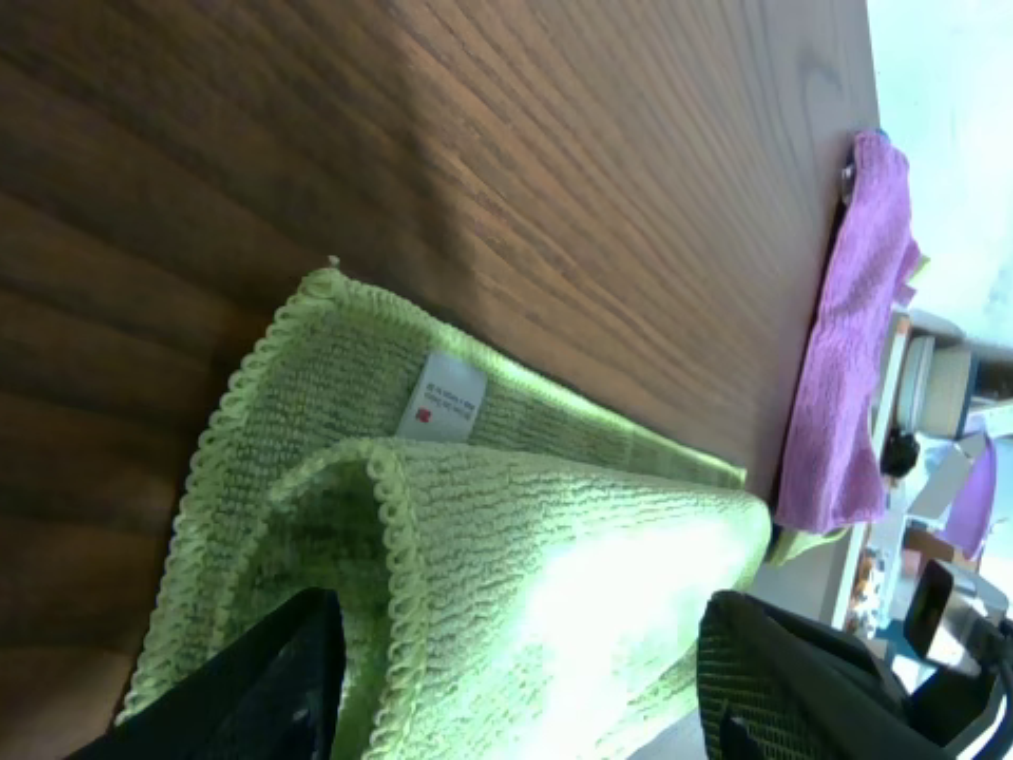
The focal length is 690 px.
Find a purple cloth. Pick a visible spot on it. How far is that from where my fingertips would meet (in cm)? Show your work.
Where the fingertips would meet: pixel (506, 624), depth ≈ 9.5 cm
Purple cloth: pixel (849, 317), depth ≈ 47.5 cm
Ahead = object depth - fingertip depth = 47.5 - 9.5 = 38.0 cm
Right of the fingertips ≈ 23.5 cm
Down from the fingertips ≈ -7.8 cm
Total distance = √(ahead² + right² + down²) = √(38.0² + 23.5² + (-7.8)²) = 45.4 cm
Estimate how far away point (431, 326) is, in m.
0.12
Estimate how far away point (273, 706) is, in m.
0.07
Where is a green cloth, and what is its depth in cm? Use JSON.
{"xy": [524, 552], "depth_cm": 11.9}
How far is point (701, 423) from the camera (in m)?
0.30
